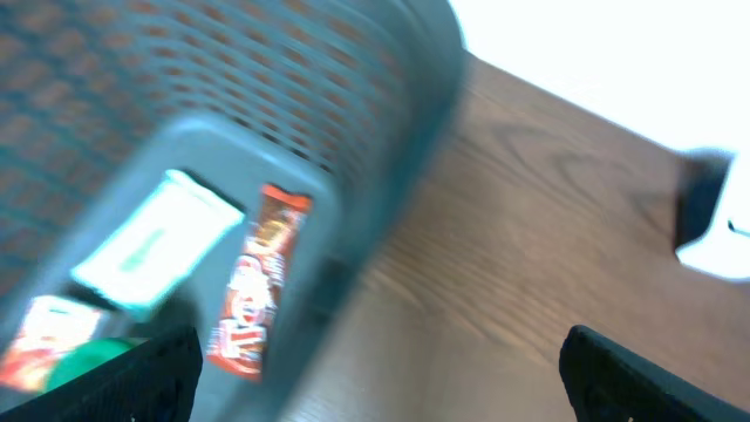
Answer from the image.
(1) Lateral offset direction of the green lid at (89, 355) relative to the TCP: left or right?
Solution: left
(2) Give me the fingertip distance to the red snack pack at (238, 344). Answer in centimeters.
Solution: 28.5 cm
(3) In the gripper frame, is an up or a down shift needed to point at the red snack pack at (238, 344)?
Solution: down
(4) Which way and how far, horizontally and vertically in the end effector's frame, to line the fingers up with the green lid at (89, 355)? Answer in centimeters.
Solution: left 20.5 cm / down 13.8 cm
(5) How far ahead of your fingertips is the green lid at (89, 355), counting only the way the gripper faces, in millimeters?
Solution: 125 mm
